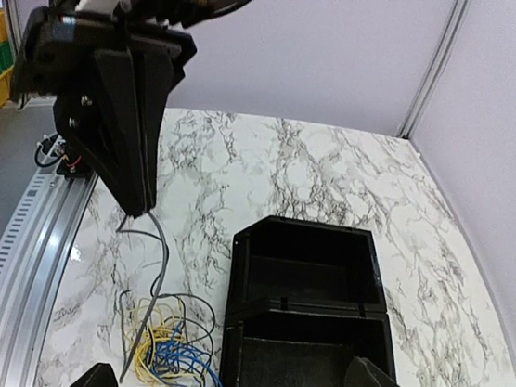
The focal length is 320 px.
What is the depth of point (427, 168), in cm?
67.4
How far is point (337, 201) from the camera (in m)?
0.545
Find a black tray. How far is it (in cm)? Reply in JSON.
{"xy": [288, 262], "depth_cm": 44.5}
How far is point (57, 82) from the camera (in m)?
0.142
